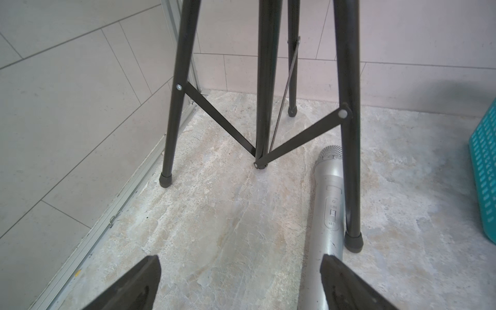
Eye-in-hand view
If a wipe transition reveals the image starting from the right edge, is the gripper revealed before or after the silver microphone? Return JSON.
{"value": "after"}
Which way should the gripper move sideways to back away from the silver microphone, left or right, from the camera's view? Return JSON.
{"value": "left"}
